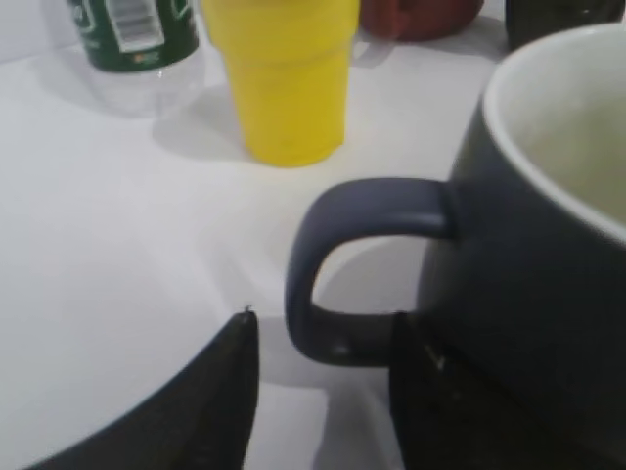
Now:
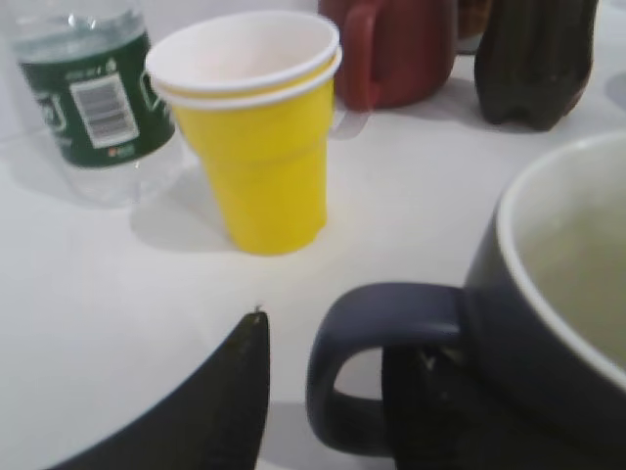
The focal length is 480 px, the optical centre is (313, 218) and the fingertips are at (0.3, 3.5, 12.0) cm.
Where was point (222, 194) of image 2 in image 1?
[242, 98]
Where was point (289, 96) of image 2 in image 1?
out of view
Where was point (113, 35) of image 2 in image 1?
out of view
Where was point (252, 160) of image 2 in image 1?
[274, 58]
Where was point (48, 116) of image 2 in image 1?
[77, 15]
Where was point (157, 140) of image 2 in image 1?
[182, 51]
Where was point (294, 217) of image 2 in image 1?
[312, 128]
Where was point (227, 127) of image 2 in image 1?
[251, 19]
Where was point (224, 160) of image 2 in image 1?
[246, 57]
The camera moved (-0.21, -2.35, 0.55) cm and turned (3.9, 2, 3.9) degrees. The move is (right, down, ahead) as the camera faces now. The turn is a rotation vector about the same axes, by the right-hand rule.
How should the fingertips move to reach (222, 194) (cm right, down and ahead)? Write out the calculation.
Match in image 1: (242, 98)
Lens distortion: small
Without the rotation = (242, 98) rotated by (-3.9, -2, -3.9) degrees = (219, 137)
Parallax in y = 137 - 194 = -57 px
Pixels from centre = 137 - 218 = -81 px
Depth = (focal length × move down - pixels from centre × move ahead) / parallax = (480 × (-2.35) - (-81) × 0.55) / (-57) = (-1128 - (-44.55)) / (-57) = -1083.45 / (-57) = 19.0 cm
Right of the camera = (x - centre x) × depth / focal length = (222 - 313) × 19.0 / 480 = -3.6 cm
Down from the camera = (y - centre y) × depth / focal length = (194 - 218) × 19.0 / 480 = -0.9 cm
From the fingertips = (right, down, depth) - fingertips = (-3.6, -0.9, 19.0) - (0.3, 3.5, 12.0) = (-3.9, -4.4, 7.0) cm
Between the fingers? no
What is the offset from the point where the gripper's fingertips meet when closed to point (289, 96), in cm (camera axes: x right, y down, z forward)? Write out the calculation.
Match in image 1: out of view, so can't triangulate
Estimated depth ≈ 15.5 cm
Right of the camera = (x - centre x) × depth / focal length = (289 - 313) × 15.5 / 480 = -0.8 cm
Down from the camera = (y - centre y) × depth / focal length = (96 - 218) × 15.5 / 480 = -3.9 cm
From the fingertips = (right, down, depth) - fingertips = (-0.8, -3.9, 15.5) - (0.3, 3.5, 12.0) = (-1.1, -7.4, 3.5) cm
Between the fingers? no
